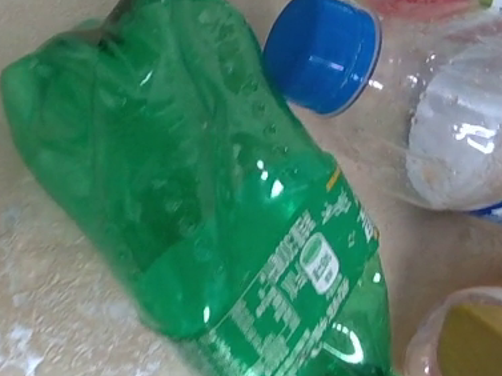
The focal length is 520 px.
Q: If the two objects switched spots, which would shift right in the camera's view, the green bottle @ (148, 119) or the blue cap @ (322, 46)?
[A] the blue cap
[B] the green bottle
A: B
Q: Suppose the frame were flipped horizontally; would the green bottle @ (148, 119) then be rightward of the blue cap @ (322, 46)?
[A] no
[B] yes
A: B
